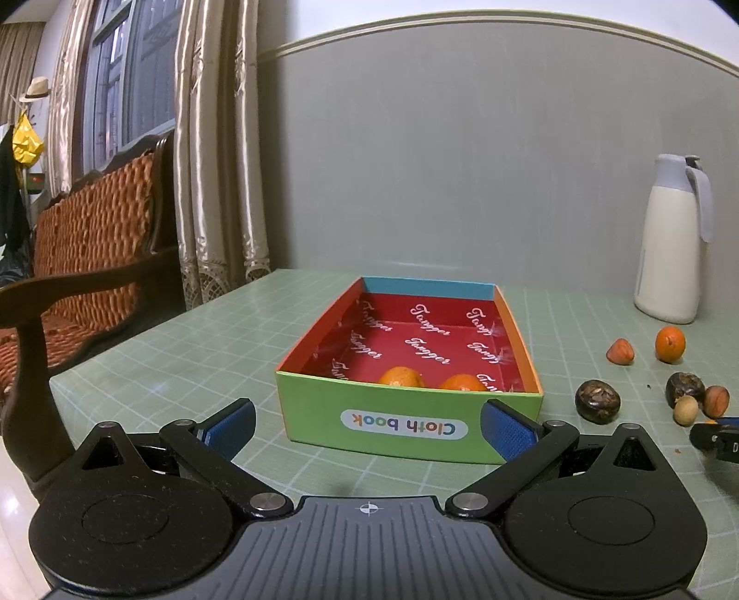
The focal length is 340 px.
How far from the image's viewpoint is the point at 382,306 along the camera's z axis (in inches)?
16.96

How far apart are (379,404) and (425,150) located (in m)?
0.554

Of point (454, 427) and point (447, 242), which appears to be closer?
point (454, 427)

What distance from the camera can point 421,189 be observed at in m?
0.627

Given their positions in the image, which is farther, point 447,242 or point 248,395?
point 447,242

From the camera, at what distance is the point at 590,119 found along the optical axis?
0.451 m

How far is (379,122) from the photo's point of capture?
2.004 feet

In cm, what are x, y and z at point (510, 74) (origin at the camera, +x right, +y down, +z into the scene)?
(26.0, -45.2, 48.0)

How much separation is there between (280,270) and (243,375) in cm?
44.9

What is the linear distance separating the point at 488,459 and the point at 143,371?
0.345m

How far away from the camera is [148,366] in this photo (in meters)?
0.329

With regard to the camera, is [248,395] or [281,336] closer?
[248,395]

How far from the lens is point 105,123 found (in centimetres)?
126.2

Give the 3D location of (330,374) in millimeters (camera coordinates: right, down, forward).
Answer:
(-36, 51, 316)

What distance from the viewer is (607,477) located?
59mm

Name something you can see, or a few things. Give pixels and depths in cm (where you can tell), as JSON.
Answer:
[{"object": "wooden chair", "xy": [69, 286]}, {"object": "colourful cardboard box", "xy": [407, 427], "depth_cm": 20.4}]

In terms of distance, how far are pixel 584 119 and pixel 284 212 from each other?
26.49 inches

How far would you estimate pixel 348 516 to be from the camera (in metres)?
0.057
